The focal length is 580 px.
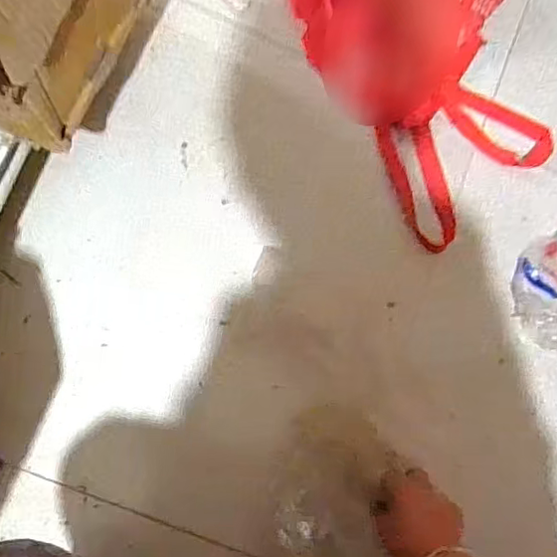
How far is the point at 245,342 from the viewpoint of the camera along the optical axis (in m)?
0.69

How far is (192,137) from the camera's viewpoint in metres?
0.72

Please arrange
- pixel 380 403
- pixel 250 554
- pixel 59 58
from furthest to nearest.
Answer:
pixel 380 403 > pixel 250 554 > pixel 59 58

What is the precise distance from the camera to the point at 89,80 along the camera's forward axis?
54.3 centimetres

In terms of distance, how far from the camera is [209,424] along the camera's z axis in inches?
26.13

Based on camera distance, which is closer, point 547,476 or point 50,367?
point 50,367

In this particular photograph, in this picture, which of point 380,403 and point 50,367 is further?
point 380,403

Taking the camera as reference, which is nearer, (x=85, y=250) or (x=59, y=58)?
(x=59, y=58)

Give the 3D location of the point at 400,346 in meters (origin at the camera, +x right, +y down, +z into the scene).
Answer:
(0.151, 0.088, 0.729)

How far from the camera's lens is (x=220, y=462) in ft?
2.15

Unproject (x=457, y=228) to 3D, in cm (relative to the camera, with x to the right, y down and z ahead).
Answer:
(22.2, -5.9, 75.5)

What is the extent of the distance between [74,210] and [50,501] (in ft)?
1.11

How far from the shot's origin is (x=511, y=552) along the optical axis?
2.377ft

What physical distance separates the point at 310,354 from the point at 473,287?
23.0cm

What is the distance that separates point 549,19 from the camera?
1.20 m

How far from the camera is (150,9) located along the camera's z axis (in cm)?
73.1

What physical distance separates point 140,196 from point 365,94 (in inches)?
12.22

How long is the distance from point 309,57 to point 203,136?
0.549 feet

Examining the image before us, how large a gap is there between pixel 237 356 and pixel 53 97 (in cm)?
33.9

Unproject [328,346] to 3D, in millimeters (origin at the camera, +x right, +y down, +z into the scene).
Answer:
(60, 85, 702)

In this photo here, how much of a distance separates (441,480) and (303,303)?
0.28 m

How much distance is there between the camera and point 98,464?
629 mm

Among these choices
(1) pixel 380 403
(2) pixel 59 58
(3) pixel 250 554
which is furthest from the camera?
(1) pixel 380 403
